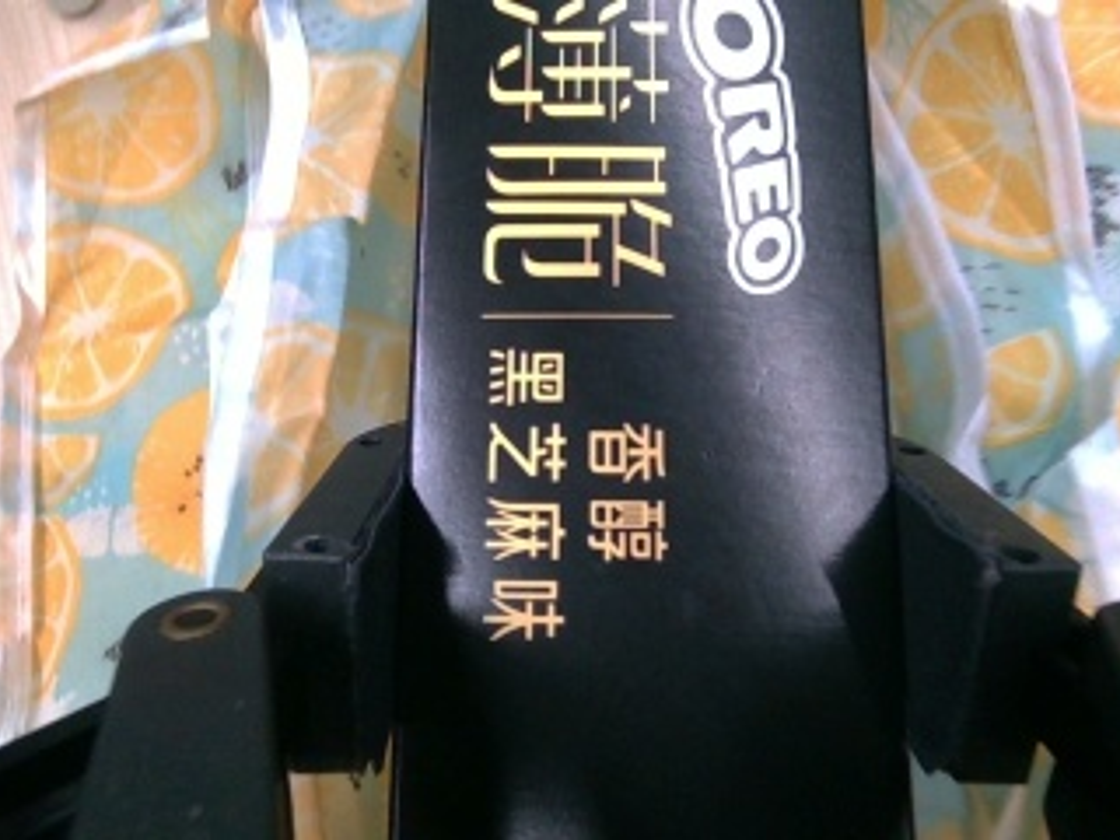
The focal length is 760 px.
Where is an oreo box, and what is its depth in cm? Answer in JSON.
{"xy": [652, 652], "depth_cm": 7.9}
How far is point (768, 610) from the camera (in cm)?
8.0
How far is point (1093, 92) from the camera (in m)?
0.19
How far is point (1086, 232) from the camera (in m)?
0.18
